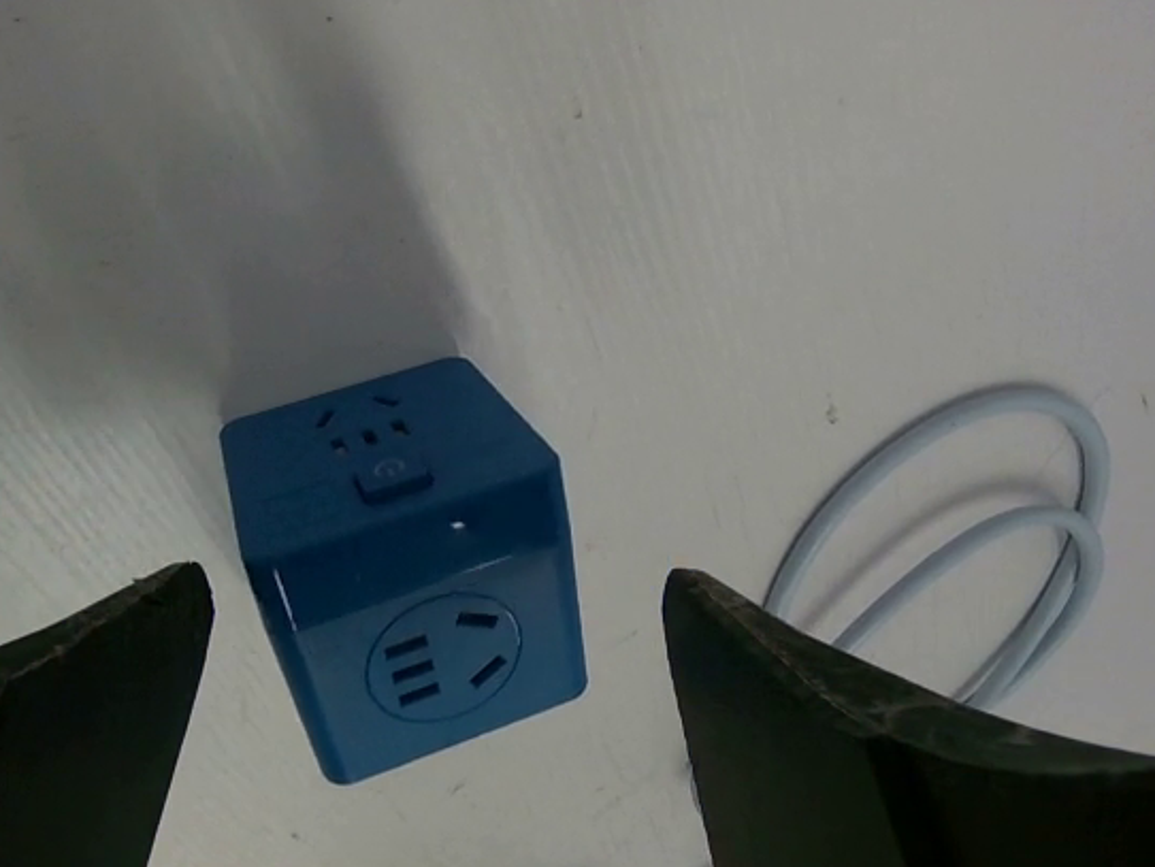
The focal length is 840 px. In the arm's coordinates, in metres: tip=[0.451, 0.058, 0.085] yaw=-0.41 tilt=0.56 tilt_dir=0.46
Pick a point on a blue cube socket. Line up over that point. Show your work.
Blue cube socket: pixel (401, 516)
Where the gripper would land: (429, 579)
Gap right in the picture: about -0.004 m
Gap up in the picture: about 0.012 m
Picture right, in the arm's axes = (cos(yaw), sin(yaw)) = (cos(-0.41), sin(-0.41)) = (0.917, -0.399)
Picture up, in the arm's axes = (-sin(yaw), cos(yaw)) = (0.399, 0.917)
Move = gap right * picture right + gap up * picture up = -0.004 * (0.917, -0.399) + 0.012 * (0.399, 0.917) = (0.001, 0.013) m
Target = tip + move = (0.451, 0.058) + (0.001, 0.013) = (0.452, 0.071) m
Length of the move = sqrt(0.001^2 + 0.013^2) = 0.013 m
Lined up already (within 0.02 m)? 0.013 < 0.02, so yes
